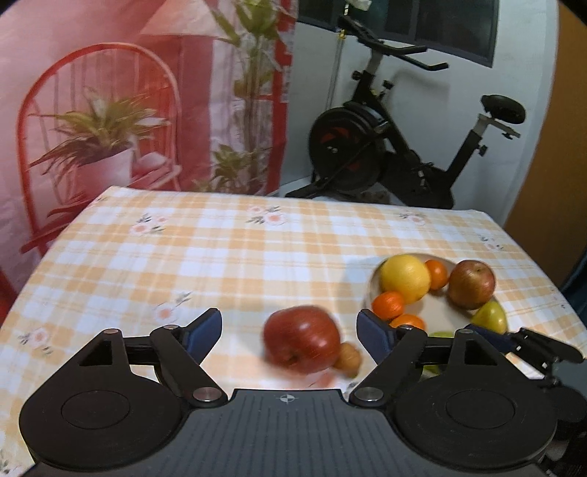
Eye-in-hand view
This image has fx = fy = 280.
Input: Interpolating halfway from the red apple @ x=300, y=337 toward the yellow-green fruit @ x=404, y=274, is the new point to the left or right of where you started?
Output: Right.
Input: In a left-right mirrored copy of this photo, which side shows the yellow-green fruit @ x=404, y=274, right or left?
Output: Left.
